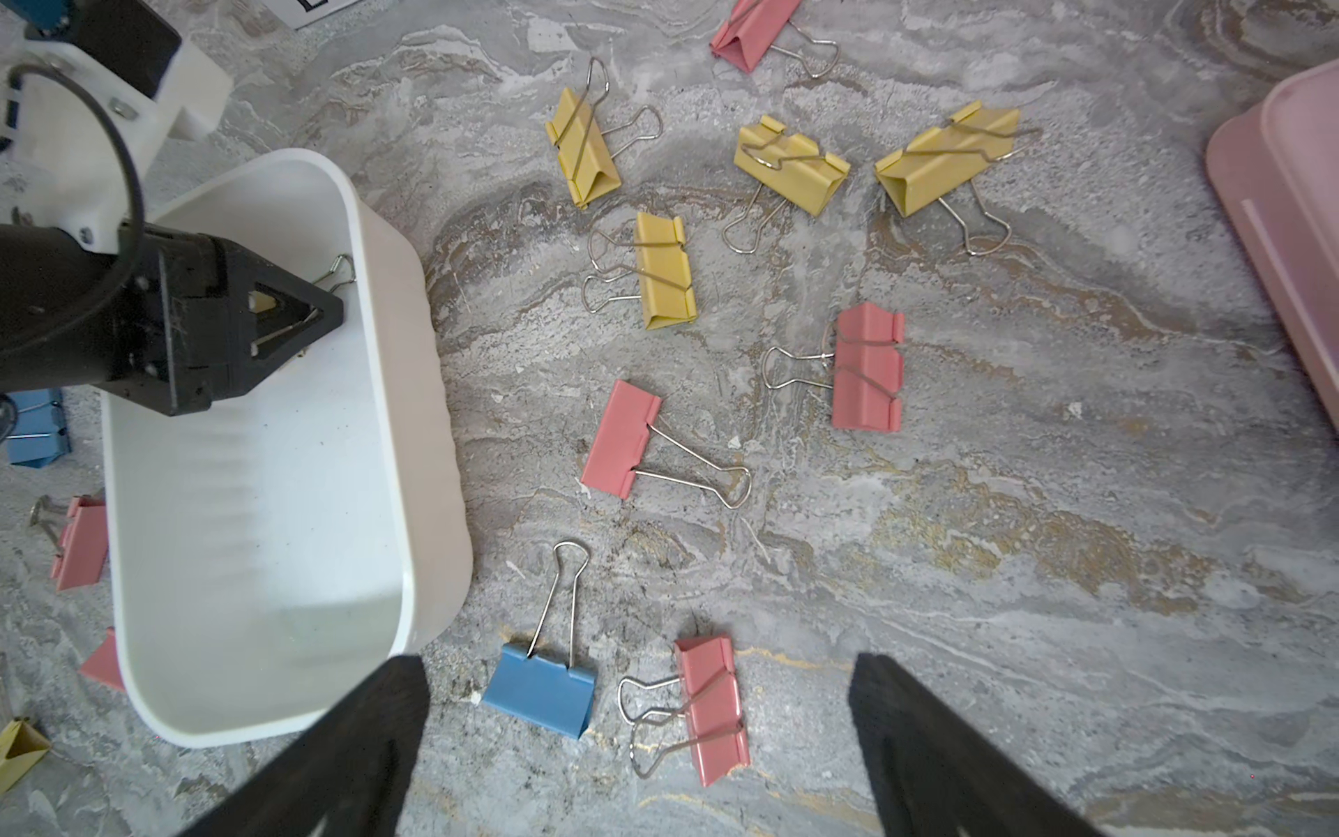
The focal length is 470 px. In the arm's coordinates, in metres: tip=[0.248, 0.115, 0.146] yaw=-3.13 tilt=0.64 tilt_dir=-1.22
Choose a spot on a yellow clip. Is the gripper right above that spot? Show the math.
Yellow clip: at (783, 158)
Where the gripper would land: (712, 565)
Gap right in the image ≈ 0.037 m
Gap up in the image ≈ 0.170 m
Image right, in the arm's axes = (cos(yaw), sin(yaw)) = (cos(-3.13), sin(-3.13)) = (-1.000, -0.012)
Image up, in the arm's axes = (-sin(yaw), cos(yaw)) = (0.012, -1.000)
Move = gap right * image right + gap up * image up = 0.037 * (-1.000, -0.012) + 0.170 * (0.012, -1.000) = (-0.035, -0.170) m
Target = tip + move = (0.248, 0.115) + (-0.035, -0.170) = (0.213, -0.055) m
Length of the move = sqrt((-0.035)^2 + (-0.170)^2) = 0.174 m
Lined up (within 0.02 m)? 0.174 >= 0.02, so no
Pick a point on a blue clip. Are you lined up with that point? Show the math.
Blue clip: at (541, 690)
Where the gripper would land: (712, 565)
Gap right in the image ≈ -0.082 m
Gap up in the image ≈ -0.057 m
Image right, in the arm's axes = (cos(yaw), sin(yaw)) = (cos(-3.13), sin(-3.13)) = (-1.000, -0.012)
Image up, in the arm's axes = (-sin(yaw), cos(yaw)) = (0.012, -1.000)
Move = gap right * image right + gap up * image up = -0.082 * (-1.000, -0.012) + (-0.057) * (0.012, -1.000) = (0.081, 0.058) m
Target = tip + move = (0.248, 0.115) + (0.081, 0.058) = (0.329, 0.173) m
Length of the move = sqrt(0.081^2 + 0.058^2) = 0.100 m
Lined up (within 0.02 m)? 0.100 >= 0.02, so no
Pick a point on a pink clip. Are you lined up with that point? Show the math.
Pink clip: at (100, 667)
Where the gripper would land: (712, 565)
Gap right in the image ≈ -0.368 m
Gap up in the image ≈ -0.071 m
Image right, in the arm's axes = (cos(yaw), sin(yaw)) = (cos(-3.13), sin(-3.13)) = (-1.000, -0.012)
Image up, in the arm's axes = (-sin(yaw), cos(yaw)) = (0.012, -1.000)
Move = gap right * image right + gap up * image up = -0.368 * (-1.000, -0.012) + (-0.071) * (0.012, -1.000) = (0.367, 0.075) m
Target = tip + move = (0.248, 0.115) + (0.367, 0.075) = (0.615, 0.190) m
Length of the move = sqrt(0.367^2 + 0.075^2) = 0.375 m
Lined up (within 0.02 m)? 0.375 >= 0.02, so no
